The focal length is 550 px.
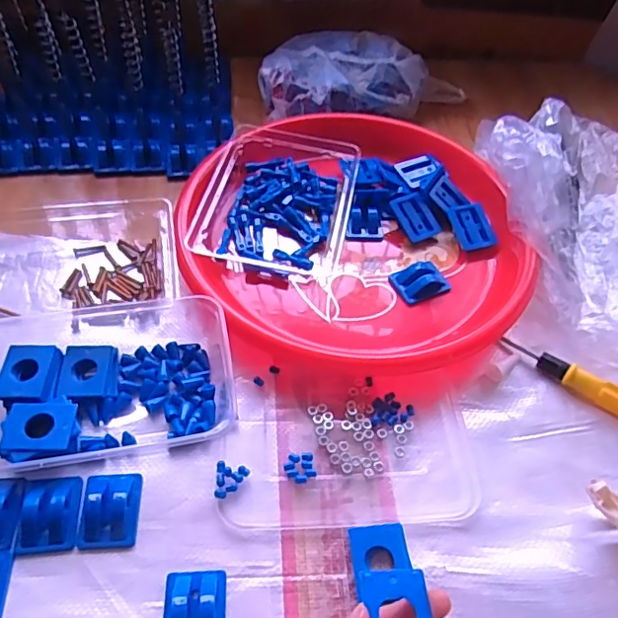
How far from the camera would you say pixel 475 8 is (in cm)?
68.9

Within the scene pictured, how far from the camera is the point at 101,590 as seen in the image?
1.034ft

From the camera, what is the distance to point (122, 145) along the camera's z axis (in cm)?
55.5

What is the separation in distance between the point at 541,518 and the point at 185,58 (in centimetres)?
52.7

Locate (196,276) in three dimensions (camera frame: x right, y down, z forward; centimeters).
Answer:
(-8.7, -2.5, 42.9)

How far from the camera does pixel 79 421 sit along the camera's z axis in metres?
0.378

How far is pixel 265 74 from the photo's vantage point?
57.6cm

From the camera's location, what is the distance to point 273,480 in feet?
1.185

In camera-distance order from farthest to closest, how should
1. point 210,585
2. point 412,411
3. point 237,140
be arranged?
point 237,140 > point 412,411 > point 210,585

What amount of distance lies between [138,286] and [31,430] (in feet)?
0.480

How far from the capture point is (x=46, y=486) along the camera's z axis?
0.346 metres

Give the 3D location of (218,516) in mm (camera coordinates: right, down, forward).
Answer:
(-56, 130, 345)

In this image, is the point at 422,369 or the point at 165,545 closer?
the point at 165,545

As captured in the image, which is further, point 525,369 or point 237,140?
point 237,140

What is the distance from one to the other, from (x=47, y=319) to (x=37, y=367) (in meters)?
0.064

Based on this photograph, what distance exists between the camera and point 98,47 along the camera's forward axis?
0.528 meters

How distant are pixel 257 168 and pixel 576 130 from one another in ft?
0.999

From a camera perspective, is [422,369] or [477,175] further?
[477,175]

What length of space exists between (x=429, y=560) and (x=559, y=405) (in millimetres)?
158

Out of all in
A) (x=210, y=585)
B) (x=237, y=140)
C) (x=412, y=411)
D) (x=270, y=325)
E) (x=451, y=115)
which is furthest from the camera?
(x=451, y=115)

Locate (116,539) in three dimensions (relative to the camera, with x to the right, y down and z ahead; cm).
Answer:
(-11.4, 13.7, 33.0)

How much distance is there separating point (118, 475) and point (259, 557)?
4.10 inches

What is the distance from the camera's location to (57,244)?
0.485 m
